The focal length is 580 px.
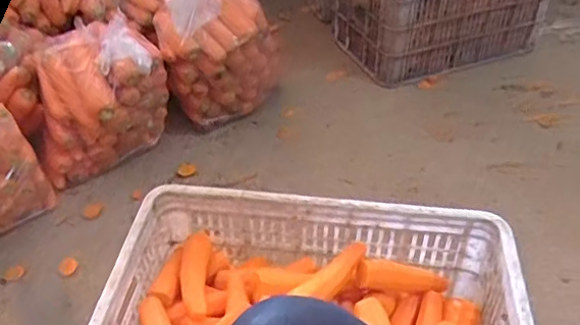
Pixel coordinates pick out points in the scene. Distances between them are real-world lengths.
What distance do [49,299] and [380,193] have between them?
28.93 inches

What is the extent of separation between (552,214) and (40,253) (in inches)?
42.18

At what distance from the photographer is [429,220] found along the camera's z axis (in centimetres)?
84.1

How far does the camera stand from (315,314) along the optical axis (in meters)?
0.446

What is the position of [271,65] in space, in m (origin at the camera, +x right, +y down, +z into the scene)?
(-0.046, -0.240, 1.449)

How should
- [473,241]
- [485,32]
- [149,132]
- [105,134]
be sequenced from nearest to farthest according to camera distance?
[473,241] < [105,134] < [149,132] < [485,32]

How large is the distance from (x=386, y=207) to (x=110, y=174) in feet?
2.454

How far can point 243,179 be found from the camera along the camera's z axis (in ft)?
4.571

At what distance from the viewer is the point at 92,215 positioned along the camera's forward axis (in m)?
1.255

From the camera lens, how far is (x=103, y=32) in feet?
4.179

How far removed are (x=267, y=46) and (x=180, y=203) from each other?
685 mm

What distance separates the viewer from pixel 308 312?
0.447 m

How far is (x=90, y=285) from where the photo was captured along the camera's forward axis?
114.0 cm

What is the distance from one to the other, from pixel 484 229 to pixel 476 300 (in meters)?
0.139

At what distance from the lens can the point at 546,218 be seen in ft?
4.087

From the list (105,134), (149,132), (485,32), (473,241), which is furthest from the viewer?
(485,32)

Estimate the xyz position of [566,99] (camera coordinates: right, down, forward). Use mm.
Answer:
(714, -163, 1537)

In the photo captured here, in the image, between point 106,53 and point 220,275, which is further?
point 106,53

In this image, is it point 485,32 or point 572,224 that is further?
point 485,32

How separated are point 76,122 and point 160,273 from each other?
46.4 centimetres

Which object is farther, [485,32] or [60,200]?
[485,32]

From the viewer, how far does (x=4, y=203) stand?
3.769ft

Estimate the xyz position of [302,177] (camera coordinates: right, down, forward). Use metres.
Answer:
(0.028, 0.036, 1.366)
